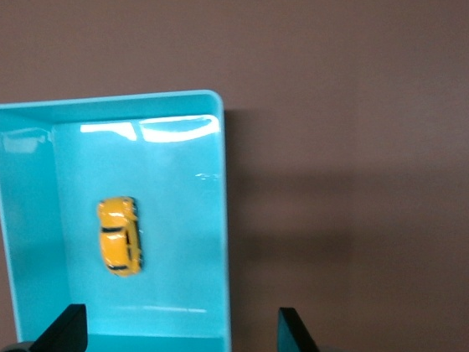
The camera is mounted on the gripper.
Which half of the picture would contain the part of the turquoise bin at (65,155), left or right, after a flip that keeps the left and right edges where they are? Left.
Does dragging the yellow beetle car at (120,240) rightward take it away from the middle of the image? No.
